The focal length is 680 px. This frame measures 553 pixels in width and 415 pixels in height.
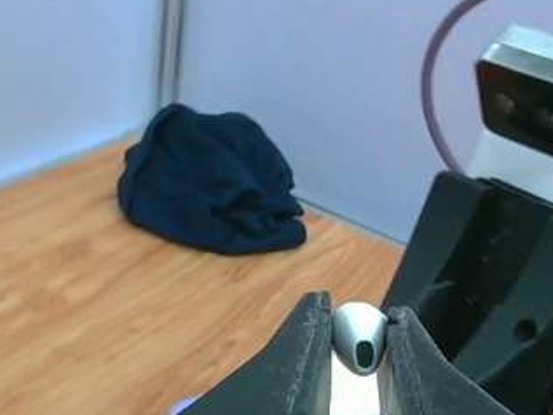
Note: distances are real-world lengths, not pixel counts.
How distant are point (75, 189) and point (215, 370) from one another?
12.71 inches

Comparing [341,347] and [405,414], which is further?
[341,347]

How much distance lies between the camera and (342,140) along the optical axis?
882 millimetres

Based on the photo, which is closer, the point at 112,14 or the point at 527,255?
the point at 527,255

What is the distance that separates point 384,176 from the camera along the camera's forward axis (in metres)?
0.866

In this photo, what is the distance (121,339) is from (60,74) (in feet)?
1.255

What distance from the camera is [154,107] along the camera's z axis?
100.2 cm

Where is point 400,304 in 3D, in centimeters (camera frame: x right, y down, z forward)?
(4.6, 3.6, 24.7)

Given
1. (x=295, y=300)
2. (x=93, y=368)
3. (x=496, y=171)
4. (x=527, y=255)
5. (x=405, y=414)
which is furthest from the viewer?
(x=295, y=300)

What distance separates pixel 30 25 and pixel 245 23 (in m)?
0.259

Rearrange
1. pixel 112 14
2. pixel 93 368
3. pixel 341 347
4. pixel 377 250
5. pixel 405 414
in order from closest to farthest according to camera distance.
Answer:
pixel 405 414 < pixel 341 347 < pixel 93 368 < pixel 377 250 < pixel 112 14

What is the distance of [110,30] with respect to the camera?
87.6 centimetres

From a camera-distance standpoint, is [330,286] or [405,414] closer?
[405,414]

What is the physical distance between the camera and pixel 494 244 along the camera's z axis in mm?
255

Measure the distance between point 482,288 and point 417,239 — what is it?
0.106 ft

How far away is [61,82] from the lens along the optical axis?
33.11 inches

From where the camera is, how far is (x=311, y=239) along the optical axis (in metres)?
0.768

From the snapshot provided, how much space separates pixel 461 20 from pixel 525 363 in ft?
1.923

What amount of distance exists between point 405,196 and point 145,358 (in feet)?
1.387

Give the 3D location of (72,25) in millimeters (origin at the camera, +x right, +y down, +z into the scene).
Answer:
(-232, -209, 822)

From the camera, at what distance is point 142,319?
0.610 metres

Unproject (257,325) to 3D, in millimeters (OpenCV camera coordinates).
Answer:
(-16, 108, 625)

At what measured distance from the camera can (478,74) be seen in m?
0.249
